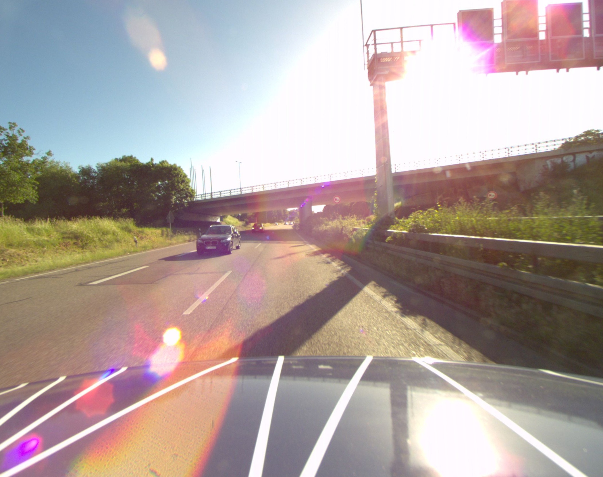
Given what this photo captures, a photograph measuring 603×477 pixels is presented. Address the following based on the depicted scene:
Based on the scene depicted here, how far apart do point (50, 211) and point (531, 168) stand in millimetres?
60424

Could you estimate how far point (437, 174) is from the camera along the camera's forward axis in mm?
35210

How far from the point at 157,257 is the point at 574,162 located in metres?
39.7

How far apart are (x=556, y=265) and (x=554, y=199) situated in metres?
27.1

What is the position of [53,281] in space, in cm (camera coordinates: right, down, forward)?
(-823, 141, 804)

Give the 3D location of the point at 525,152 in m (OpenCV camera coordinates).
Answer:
(23.88, -9.37, 29.87)

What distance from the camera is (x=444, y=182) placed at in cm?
4098

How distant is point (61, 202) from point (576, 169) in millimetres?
61635

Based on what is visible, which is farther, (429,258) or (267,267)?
(267,267)

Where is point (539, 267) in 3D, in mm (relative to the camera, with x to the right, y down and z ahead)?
(3109, 365, 3758)

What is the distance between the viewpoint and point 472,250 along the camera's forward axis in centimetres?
504

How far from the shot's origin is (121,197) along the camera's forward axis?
137ft

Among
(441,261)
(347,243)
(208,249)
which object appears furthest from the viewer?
(347,243)

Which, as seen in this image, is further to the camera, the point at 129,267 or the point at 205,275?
the point at 129,267

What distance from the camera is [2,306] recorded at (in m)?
5.45

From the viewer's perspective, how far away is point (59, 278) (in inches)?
338

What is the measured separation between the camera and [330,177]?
38.0 meters

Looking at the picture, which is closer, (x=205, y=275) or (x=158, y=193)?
(x=205, y=275)

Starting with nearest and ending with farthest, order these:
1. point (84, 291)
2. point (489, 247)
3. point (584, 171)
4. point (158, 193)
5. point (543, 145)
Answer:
point (489, 247) → point (84, 291) → point (584, 171) → point (543, 145) → point (158, 193)

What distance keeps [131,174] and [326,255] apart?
43.4 metres

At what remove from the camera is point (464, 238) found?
6506 mm

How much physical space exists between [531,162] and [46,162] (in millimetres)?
62516

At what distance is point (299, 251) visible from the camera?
47.6 ft
